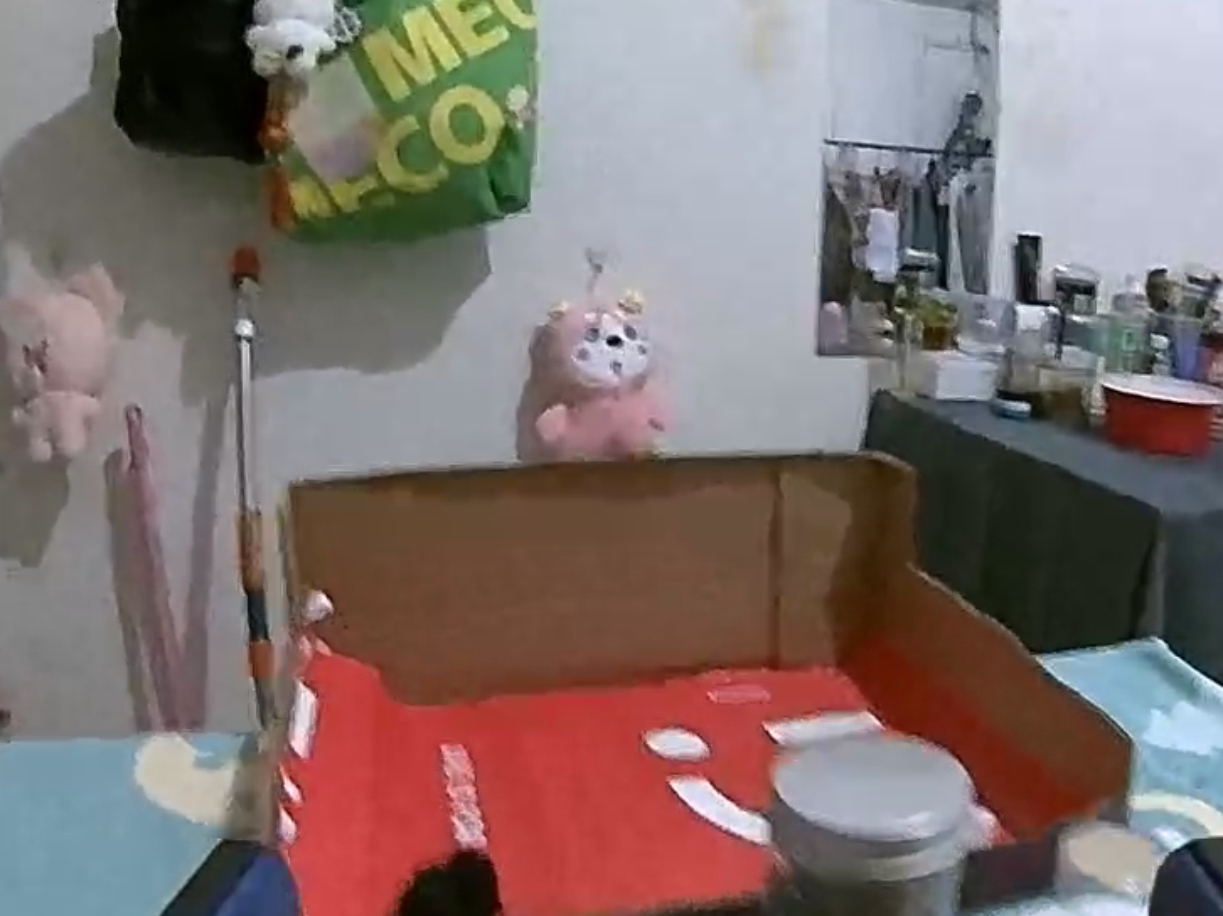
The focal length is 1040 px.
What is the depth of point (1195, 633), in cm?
98.7
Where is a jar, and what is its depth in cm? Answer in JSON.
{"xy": [873, 824], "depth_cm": 25.9}
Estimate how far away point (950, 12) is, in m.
1.40
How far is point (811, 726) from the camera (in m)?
0.57
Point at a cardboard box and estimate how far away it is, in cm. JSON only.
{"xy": [555, 664], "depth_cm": 59.5}
